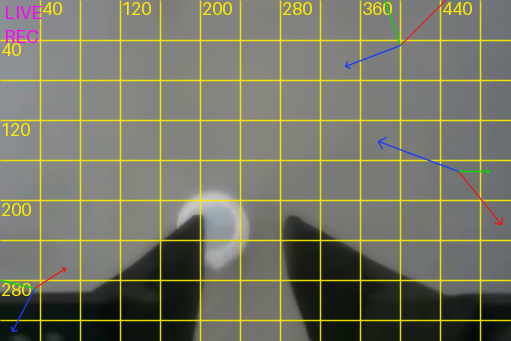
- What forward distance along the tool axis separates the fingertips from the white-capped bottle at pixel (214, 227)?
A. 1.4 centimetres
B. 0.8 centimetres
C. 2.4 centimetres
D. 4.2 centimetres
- C.
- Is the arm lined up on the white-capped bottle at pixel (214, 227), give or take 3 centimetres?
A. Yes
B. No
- A.
